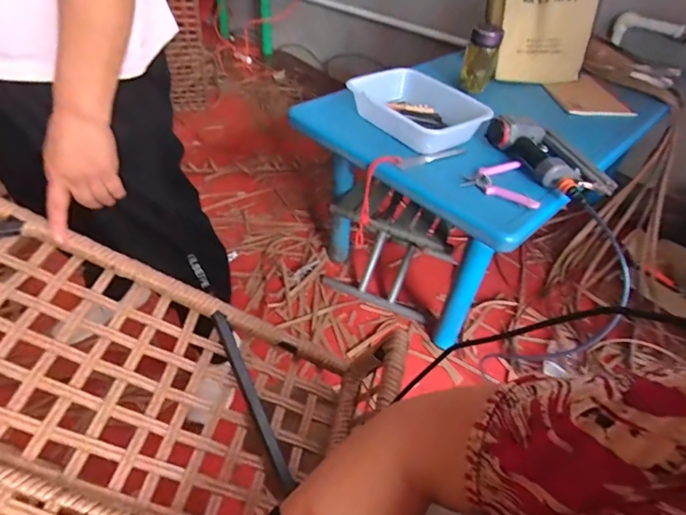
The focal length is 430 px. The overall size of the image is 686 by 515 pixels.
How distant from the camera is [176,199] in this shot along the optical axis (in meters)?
0.727

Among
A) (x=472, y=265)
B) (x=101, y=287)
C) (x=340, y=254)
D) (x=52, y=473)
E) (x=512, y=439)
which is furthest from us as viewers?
(x=340, y=254)

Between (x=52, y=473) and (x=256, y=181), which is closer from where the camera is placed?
(x=52, y=473)

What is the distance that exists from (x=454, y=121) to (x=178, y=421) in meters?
1.042

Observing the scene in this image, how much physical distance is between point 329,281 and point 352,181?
13.42 inches

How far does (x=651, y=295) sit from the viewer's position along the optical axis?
154.7 centimetres

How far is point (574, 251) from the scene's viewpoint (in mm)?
1677

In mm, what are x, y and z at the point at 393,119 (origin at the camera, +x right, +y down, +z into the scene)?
(115, -316, 977)

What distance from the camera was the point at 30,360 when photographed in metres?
0.439

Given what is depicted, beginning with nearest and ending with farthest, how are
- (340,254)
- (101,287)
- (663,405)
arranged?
(663,405), (101,287), (340,254)

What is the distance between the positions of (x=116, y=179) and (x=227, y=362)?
0.854ft

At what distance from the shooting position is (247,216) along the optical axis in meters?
1.580

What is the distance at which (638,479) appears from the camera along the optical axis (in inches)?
7.56

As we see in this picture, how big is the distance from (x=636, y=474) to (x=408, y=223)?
1115 millimetres

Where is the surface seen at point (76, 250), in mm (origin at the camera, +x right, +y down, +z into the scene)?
(-311, -8, 499)

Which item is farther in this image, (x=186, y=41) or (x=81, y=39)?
(x=186, y=41)

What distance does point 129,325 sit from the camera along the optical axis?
0.497 metres

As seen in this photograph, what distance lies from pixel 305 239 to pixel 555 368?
878mm

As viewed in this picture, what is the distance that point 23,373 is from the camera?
1.408ft

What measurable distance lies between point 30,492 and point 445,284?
130.1 centimetres

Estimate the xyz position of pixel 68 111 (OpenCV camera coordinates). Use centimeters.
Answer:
(-29.4, -15.7, 45.9)

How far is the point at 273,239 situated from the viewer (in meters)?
1.495

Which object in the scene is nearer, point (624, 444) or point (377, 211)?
point (624, 444)
